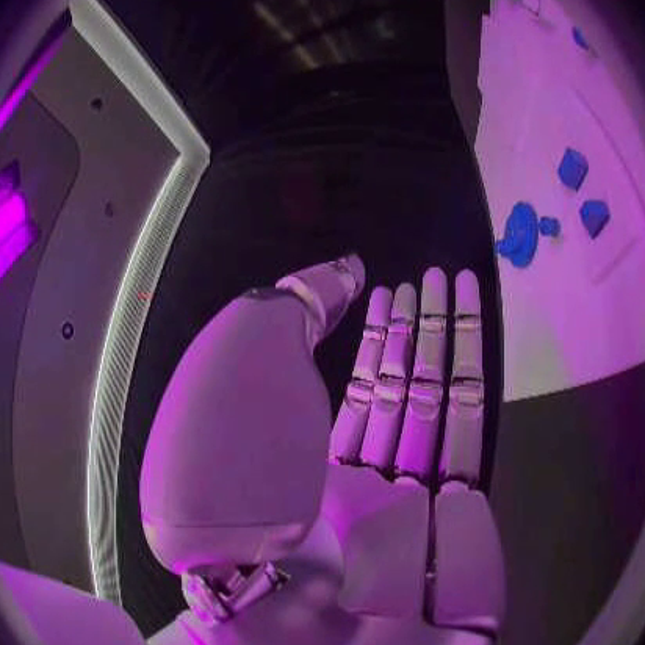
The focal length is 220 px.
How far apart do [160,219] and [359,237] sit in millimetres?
1408

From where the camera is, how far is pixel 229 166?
126.3cm

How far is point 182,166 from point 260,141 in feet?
2.328

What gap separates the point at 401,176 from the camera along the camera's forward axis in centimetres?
76.9

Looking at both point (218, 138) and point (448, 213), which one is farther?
point (218, 138)

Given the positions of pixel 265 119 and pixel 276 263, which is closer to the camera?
pixel 276 263

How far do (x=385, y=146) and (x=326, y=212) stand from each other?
0.402 m

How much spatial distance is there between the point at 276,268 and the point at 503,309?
0.759 metres

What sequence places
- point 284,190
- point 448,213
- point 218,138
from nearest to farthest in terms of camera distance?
point 448,213 < point 284,190 < point 218,138

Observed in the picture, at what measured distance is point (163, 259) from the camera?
1.216 m

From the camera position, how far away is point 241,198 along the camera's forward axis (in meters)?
1.074

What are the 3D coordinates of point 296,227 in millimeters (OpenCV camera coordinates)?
(-107, -321, 864)

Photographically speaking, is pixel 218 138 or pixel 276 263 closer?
pixel 276 263

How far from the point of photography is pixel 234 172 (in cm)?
120.8

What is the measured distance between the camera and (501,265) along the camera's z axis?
24.7 centimetres

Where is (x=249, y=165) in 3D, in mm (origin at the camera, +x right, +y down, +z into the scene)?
(-447, -799, 1162)

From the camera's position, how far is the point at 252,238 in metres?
0.938

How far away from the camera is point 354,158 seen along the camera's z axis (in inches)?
34.54

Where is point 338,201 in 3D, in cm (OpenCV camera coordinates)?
(6.9, -40.3, 83.1)

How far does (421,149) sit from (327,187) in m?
0.448

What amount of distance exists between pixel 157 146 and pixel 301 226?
1451 millimetres

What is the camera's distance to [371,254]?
71.8 cm

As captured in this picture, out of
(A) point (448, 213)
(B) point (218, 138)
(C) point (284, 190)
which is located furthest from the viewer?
(B) point (218, 138)
